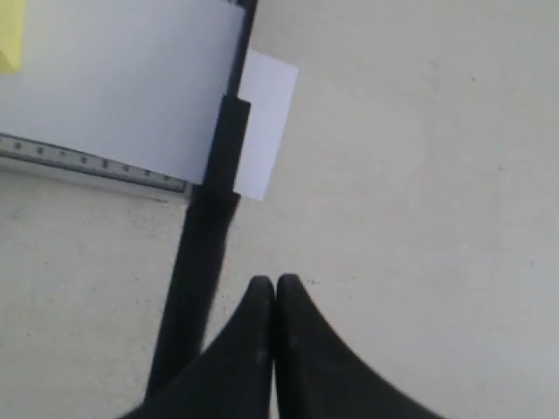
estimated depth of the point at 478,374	0.284 m
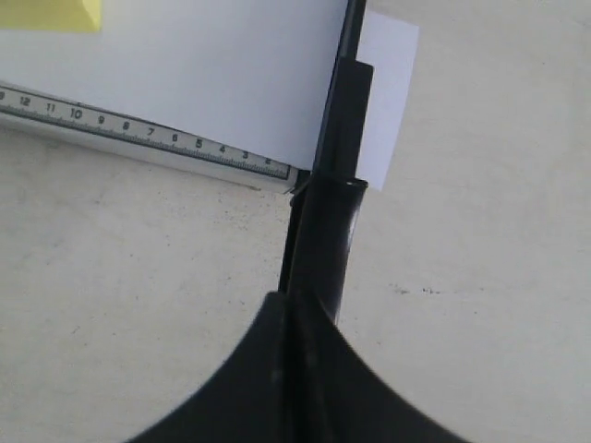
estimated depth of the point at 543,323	0.245 m
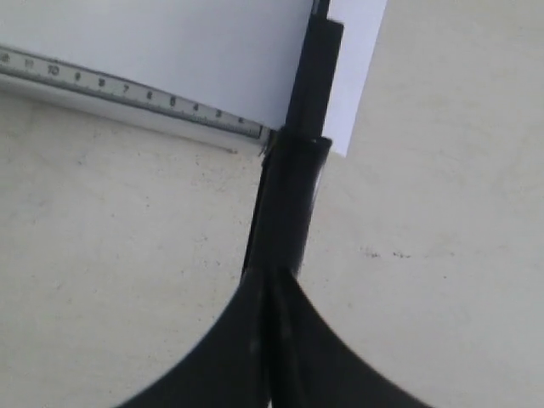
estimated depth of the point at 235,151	0.220 m
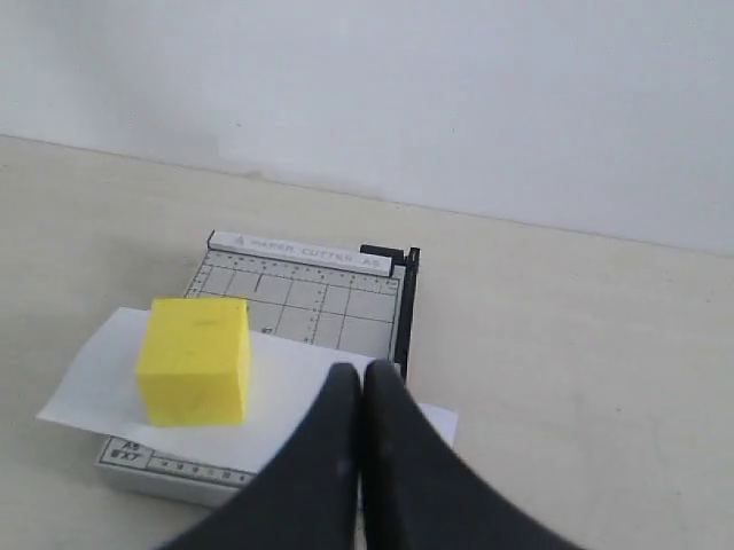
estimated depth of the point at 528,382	0.463 m
